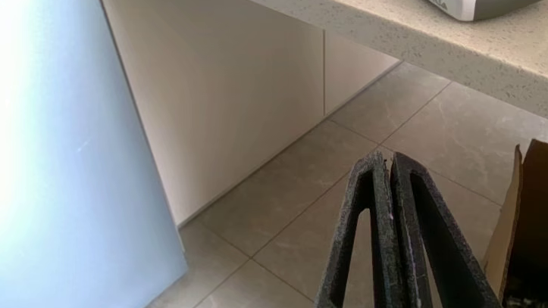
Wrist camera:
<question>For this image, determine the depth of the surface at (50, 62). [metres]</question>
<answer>Somewhere near 0.793m.</answer>
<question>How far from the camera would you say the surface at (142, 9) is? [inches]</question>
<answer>Around 37.4in.</answer>
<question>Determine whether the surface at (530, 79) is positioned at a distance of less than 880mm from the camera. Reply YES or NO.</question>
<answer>YES.</answer>
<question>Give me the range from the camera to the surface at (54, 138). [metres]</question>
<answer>0.847m, roughly.</answer>
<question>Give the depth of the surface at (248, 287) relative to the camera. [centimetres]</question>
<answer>The depth is 123.0cm.</answer>
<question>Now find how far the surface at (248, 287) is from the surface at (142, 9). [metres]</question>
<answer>About 0.676m.</answer>
